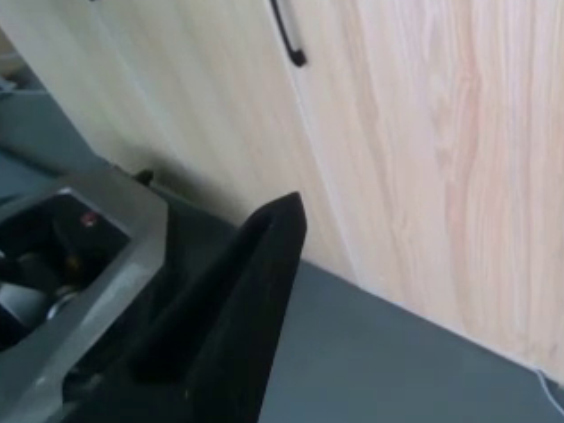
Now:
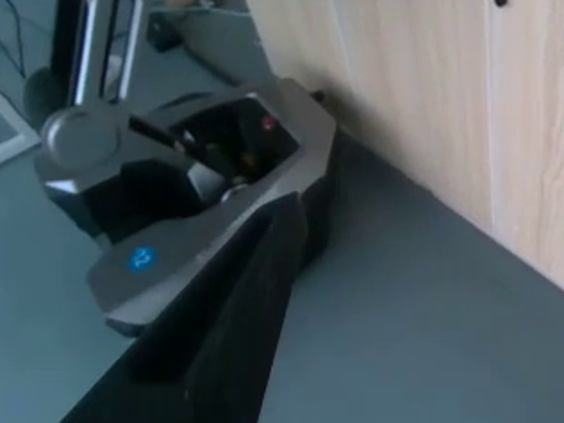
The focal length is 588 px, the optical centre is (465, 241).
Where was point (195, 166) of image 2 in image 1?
[3, 289]
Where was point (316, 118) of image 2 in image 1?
[145, 204]
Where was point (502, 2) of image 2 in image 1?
[301, 62]
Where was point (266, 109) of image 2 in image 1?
[85, 204]
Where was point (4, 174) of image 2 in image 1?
out of view
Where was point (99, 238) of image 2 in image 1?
out of view
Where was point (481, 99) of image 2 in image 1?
[310, 158]
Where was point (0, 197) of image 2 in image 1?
out of view
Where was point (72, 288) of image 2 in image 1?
out of view
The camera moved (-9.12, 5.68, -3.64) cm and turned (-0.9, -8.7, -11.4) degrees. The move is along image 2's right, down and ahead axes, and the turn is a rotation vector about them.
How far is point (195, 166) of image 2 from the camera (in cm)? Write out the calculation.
Match in image 1: (3, 289)
Lens distortion: too large to triangulate
Depth by eye ≈ 101.9 cm
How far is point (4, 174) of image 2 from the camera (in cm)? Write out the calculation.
Match in image 1: out of view, so can't triangulate
Depth by eye ≈ 132.3 cm
